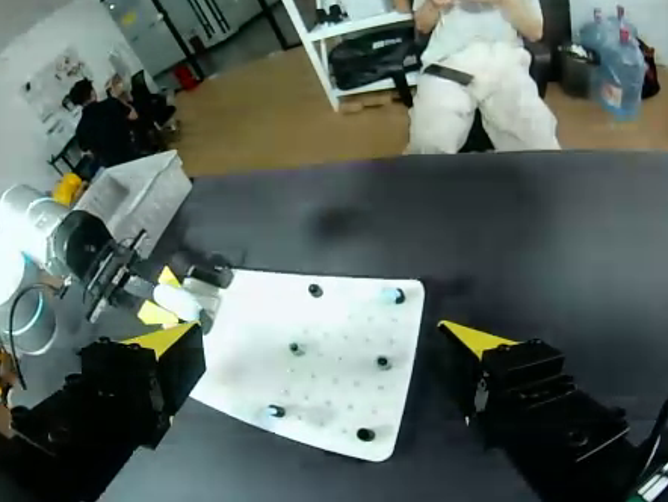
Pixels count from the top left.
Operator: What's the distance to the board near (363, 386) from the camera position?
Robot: It's roughly 24.5 centimetres from the lens.
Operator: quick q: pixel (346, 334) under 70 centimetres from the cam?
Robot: yes
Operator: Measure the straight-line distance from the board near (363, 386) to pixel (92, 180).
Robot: 347.5 centimetres or so.
